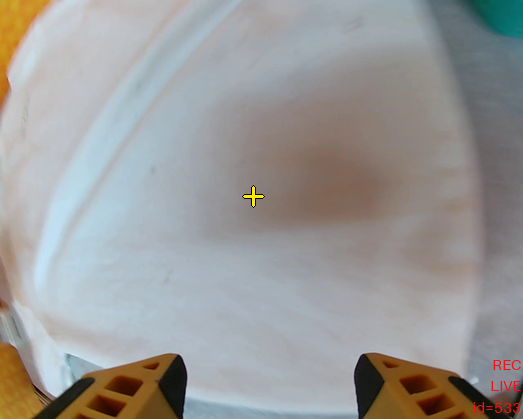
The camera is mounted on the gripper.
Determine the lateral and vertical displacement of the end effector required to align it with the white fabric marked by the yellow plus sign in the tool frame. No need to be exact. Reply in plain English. Approximately 8 mm left and 30 mm up.
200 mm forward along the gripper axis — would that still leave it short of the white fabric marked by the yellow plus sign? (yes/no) No.
